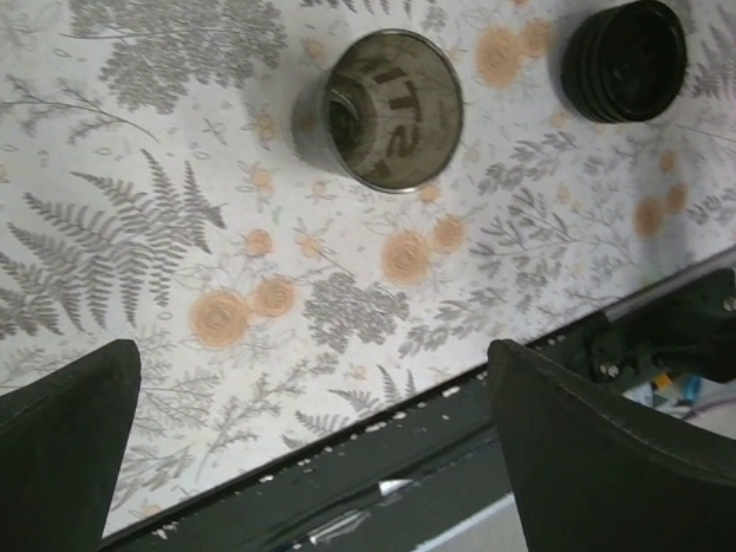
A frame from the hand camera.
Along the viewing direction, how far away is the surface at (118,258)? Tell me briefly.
Along the camera's viewing axis, the surface at (118,258) is 0.361 metres out.

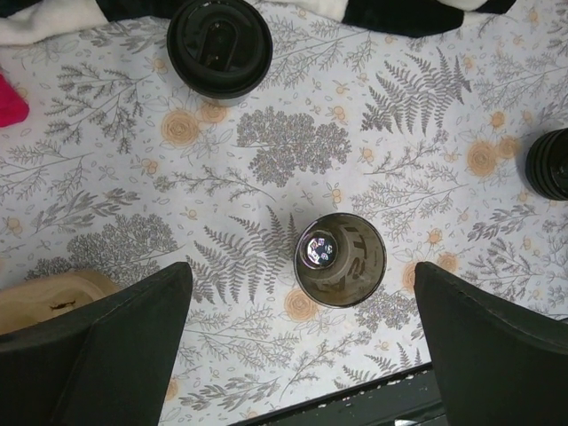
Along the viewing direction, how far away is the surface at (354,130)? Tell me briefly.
Along the camera's viewing axis, the surface at (354,130) is 0.447 metres out.

